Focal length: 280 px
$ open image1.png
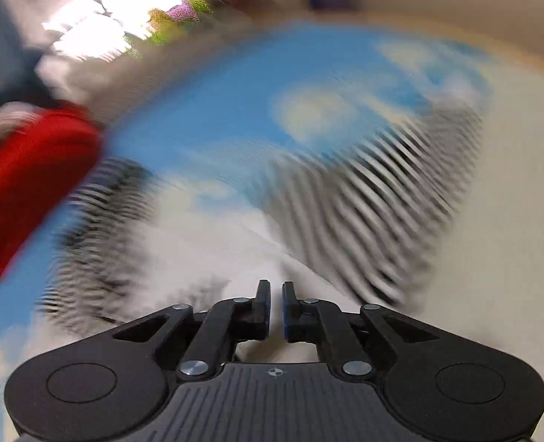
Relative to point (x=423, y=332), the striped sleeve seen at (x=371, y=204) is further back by 215 mm.
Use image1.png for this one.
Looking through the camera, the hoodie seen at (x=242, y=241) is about 320 mm away.
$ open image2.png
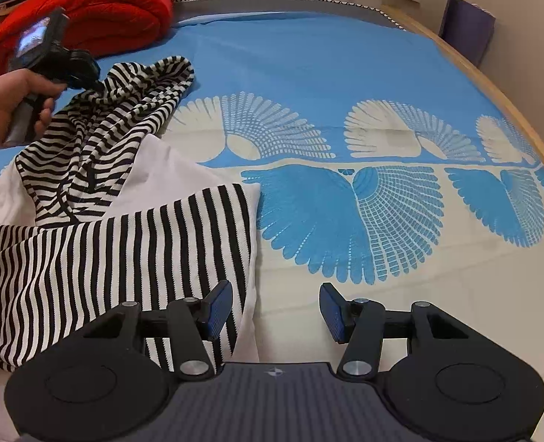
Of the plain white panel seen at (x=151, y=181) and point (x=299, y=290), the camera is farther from the plain white panel seen at (x=151, y=181).
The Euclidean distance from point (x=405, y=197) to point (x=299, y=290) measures 186 mm.
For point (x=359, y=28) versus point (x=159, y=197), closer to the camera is point (x=159, y=197).
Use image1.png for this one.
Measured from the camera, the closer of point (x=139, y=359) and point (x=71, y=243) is point (x=139, y=359).
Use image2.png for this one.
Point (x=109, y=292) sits 225 mm from the camera.
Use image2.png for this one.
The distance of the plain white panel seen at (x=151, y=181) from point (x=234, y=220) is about 123 mm.
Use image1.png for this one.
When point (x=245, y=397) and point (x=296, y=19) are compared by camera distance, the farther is point (x=296, y=19).
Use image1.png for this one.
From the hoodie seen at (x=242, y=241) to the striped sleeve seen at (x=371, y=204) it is 151 mm.
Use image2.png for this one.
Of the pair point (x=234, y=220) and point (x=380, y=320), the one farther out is point (x=234, y=220).
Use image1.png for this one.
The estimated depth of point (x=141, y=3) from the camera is 1344 mm.
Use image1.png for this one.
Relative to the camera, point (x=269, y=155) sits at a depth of 418 mm.
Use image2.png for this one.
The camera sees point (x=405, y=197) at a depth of 324 mm.
